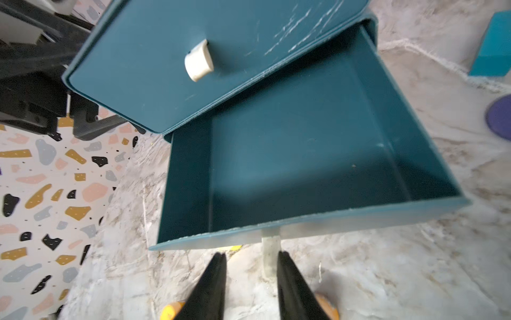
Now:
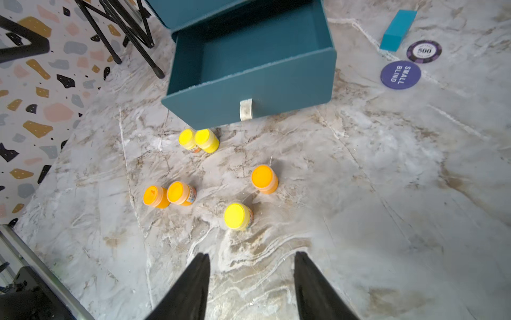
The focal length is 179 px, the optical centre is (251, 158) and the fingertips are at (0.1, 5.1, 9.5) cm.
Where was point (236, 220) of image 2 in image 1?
out of view
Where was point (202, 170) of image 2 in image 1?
[227, 276]
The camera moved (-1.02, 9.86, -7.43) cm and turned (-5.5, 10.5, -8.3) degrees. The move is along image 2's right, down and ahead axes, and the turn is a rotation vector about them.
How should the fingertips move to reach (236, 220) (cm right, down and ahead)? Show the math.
In image 1: out of view, so can't triangulate
Estimated depth ≈ 23.7 cm
Right of the camera ≈ -1.9 cm
Down from the camera ≈ 7.6 cm
From the fingertips = (right, down, depth) - fingertips = (-1.9, 7.6, 23.7) - (0.1, 5.1, 9.5) = (-2.0, 2.5, 14.2) cm
Between the fingers? no
